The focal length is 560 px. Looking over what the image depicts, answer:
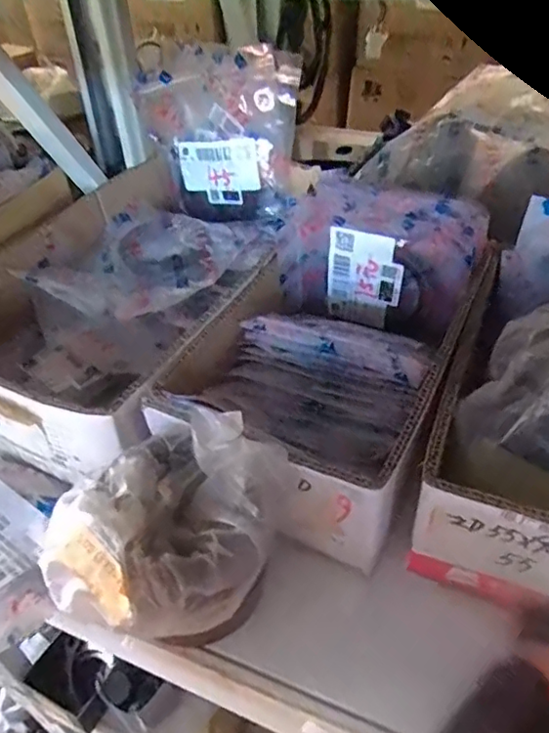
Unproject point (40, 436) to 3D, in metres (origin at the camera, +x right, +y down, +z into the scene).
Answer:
(-0.147, 0.044, 0.355)

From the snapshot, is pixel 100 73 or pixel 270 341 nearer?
pixel 270 341

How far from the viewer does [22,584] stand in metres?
0.32

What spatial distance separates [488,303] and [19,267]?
1.301 feet

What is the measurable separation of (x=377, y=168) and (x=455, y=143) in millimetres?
77

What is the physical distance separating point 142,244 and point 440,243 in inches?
10.95

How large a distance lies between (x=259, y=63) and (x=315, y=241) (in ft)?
0.61

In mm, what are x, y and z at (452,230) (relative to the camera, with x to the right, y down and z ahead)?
(127, -97, 401)

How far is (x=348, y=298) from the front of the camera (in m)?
0.46

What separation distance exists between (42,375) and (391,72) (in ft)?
4.39

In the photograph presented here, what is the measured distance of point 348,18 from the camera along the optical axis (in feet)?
4.28

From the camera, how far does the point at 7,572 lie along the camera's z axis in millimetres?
325

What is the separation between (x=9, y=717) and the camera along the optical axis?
90.0cm

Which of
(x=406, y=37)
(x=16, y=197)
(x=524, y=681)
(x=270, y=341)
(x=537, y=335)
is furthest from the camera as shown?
(x=406, y=37)

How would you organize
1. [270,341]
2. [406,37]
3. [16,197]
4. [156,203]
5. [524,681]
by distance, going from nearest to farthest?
1. [524,681]
2. [270,341]
3. [16,197]
4. [156,203]
5. [406,37]

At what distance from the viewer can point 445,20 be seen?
1.36 m

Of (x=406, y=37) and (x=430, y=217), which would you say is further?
(x=406, y=37)

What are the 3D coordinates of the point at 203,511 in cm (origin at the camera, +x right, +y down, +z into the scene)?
(-3.7, 7.5, 29.2)

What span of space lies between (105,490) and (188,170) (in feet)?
1.31

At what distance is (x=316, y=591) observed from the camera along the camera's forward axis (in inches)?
13.33

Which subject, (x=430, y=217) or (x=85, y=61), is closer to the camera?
(x=430, y=217)

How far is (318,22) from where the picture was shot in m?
0.79

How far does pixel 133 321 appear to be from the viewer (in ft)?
1.41
